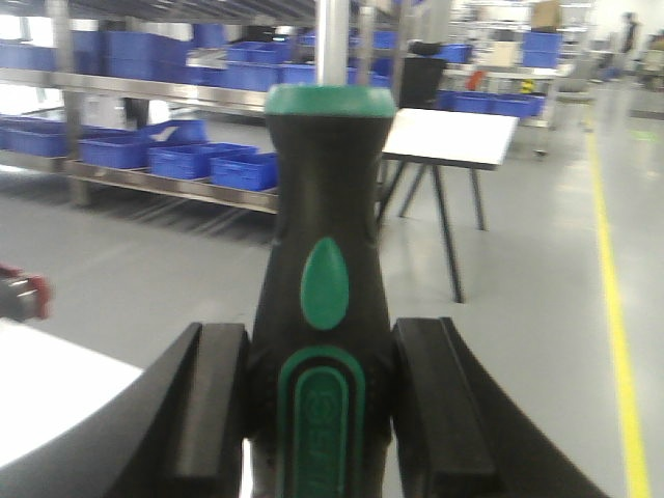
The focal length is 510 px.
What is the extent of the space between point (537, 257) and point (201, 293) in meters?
1.772

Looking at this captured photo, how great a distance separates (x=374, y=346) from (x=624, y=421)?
1.925 meters

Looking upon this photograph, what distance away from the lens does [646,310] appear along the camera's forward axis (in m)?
2.299

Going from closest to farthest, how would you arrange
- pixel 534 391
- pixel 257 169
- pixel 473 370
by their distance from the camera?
pixel 473 370
pixel 534 391
pixel 257 169

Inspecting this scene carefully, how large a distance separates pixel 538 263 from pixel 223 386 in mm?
2885

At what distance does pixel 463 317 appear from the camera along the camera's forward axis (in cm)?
219.8

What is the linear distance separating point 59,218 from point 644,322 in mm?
3145

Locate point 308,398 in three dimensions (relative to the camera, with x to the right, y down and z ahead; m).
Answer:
(-0.003, 0.033, 0.099)

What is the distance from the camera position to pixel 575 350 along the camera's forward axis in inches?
79.10

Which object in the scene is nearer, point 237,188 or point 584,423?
point 584,423

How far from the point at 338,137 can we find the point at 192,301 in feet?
7.496

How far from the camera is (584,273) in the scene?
2631 millimetres

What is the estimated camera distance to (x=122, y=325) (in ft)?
6.842

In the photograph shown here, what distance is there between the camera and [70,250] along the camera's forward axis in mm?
2717

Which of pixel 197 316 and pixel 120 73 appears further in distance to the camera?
pixel 120 73

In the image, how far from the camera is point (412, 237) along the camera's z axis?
3.013m

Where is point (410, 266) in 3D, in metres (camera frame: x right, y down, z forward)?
(0.455, 0.198, 2.651)

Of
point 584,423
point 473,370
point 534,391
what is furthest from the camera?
point 534,391

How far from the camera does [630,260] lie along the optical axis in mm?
2781

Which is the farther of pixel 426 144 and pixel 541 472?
pixel 426 144

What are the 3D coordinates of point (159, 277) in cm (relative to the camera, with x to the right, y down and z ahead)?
(-78.7, 24.0, 248.0)

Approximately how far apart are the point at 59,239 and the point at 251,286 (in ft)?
3.972

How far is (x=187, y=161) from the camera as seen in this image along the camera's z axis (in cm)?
284.2
